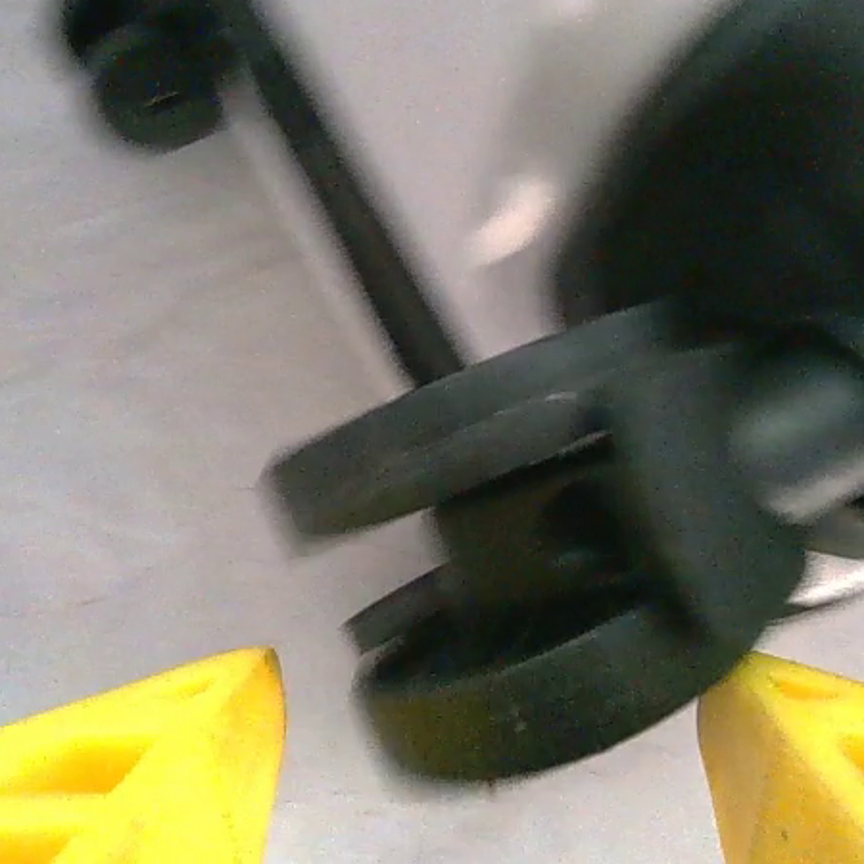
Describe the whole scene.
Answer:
A dark caster with paired wheels fills much of the view, with another dark, rounded part and a thin dark bar toward the upper left. Behind them is a pale grey surface that looks like a floor. Two yellow gripper fingers reach in from the bottom left and bottom right corners.
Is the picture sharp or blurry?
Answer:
Blurry, with visible grain
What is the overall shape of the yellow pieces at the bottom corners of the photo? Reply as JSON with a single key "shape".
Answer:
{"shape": "tapered wedge"}
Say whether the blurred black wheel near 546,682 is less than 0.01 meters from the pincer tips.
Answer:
No
